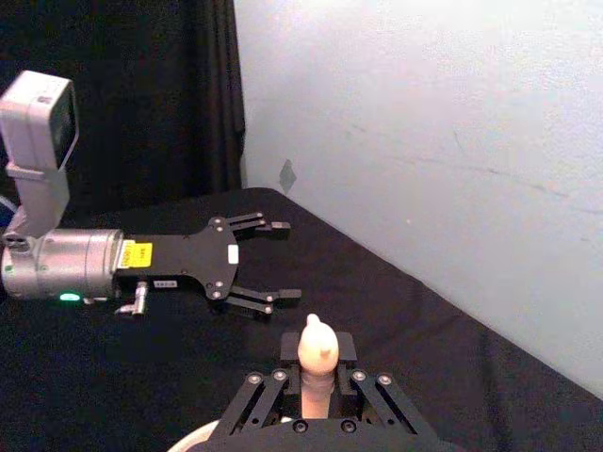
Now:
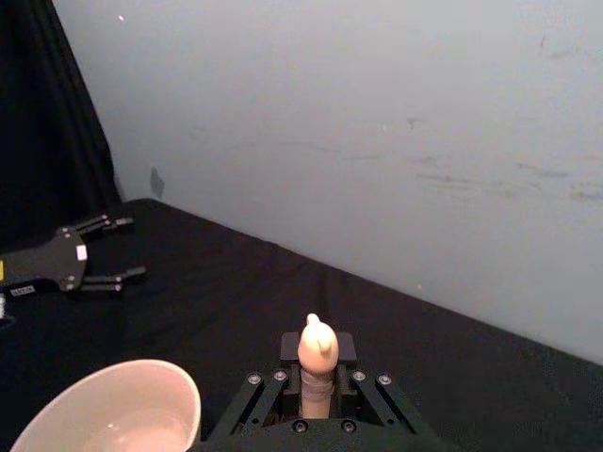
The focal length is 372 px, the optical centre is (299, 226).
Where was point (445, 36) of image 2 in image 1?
out of view
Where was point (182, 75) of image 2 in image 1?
[357, 67]
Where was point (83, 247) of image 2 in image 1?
[235, 248]
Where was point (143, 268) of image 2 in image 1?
[299, 292]
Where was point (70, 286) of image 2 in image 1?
[216, 294]
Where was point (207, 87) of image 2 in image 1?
[387, 84]
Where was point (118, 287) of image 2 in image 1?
[268, 309]
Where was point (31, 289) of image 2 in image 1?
[174, 284]
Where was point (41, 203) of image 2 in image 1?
[172, 171]
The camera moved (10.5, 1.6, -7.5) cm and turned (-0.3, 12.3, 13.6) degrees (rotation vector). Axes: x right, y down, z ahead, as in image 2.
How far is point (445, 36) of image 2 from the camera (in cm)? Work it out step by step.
In image 1: out of view, so can't triangulate
Estimated depth ≈ 33.0 cm
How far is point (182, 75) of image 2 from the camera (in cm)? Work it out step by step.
In image 1: (357, 67)
Lens distortion: small
Without the rotation = (357, 67) rotated by (0.3, -12.3, -13.6) degrees = (238, 65)
Parallax in x = 238 - 182 = 56 px
Pixels from centre = 238 - 299 = -61 px
Depth = (focal length * move right - pixels from centre * move ahead) / parallax = (372 * 10.5 - (-61) * (-7.5)) / 56 = (3906 - 457.5) / 56 = 3448.5 / 56 = 61.6 cm
